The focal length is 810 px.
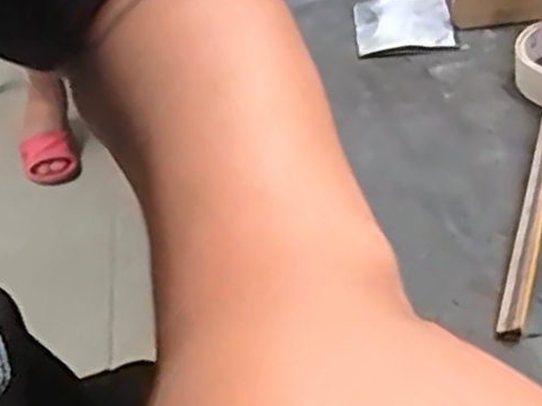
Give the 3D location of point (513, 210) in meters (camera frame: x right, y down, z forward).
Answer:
(0.097, 0.003, 0.315)

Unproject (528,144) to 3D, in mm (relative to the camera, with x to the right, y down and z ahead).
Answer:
(115, -26, 350)

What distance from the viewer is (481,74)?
41.0cm

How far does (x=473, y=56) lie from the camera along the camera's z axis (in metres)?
0.425

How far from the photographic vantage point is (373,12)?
48.3cm

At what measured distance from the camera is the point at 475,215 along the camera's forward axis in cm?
31.9

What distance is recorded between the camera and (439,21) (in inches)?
18.19

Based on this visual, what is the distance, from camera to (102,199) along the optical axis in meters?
0.605

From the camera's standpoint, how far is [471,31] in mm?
458

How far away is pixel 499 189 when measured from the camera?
0.329m

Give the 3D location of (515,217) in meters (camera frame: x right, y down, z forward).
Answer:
(0.096, 0.006, 0.308)

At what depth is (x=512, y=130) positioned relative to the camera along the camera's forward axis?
360 millimetres
